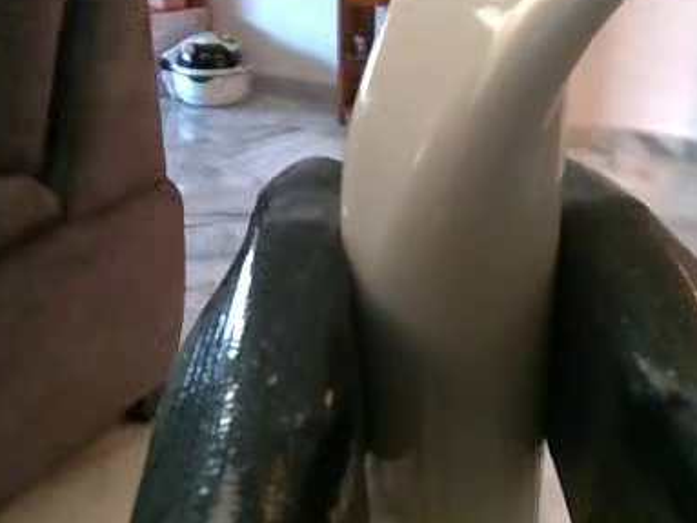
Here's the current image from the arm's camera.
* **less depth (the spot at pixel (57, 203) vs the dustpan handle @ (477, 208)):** The dustpan handle @ (477, 208)
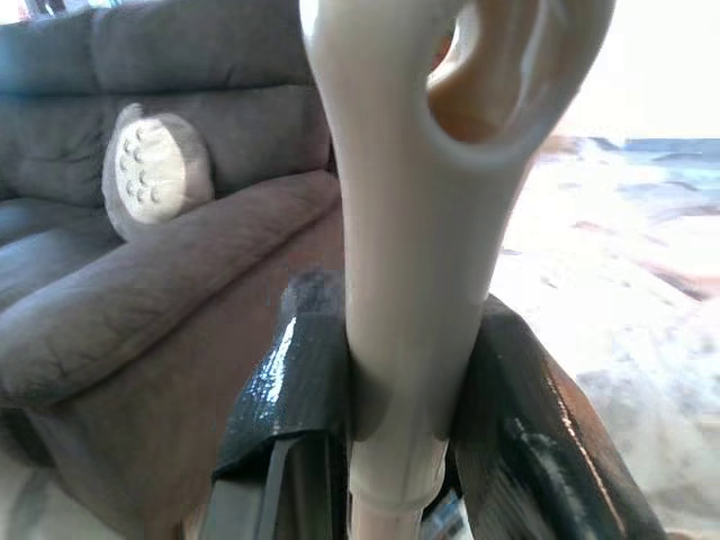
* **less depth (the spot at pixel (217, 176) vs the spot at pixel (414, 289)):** The spot at pixel (414, 289)
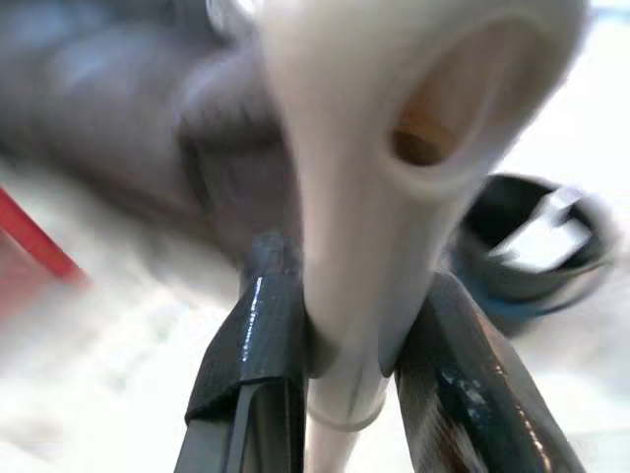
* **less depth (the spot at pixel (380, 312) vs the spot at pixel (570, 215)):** The spot at pixel (380, 312)
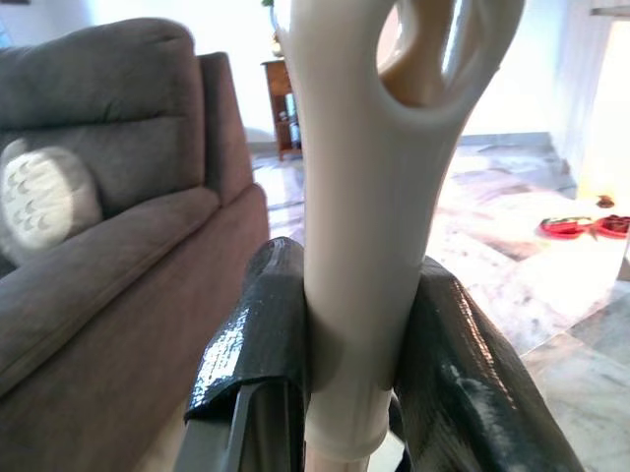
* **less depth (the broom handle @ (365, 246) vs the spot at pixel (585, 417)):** The broom handle @ (365, 246)
